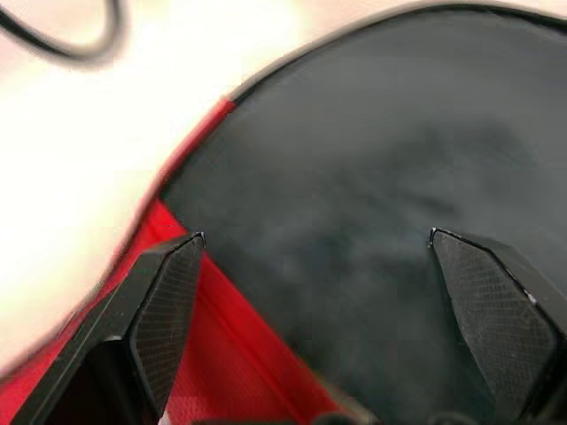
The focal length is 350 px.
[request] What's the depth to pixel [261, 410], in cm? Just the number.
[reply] 8.4
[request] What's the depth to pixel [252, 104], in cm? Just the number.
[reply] 14.8
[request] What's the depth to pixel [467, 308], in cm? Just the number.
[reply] 8.6
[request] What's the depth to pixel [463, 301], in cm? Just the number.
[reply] 8.7
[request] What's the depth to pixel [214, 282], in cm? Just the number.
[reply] 10.6
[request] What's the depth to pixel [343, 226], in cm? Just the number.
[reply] 11.3
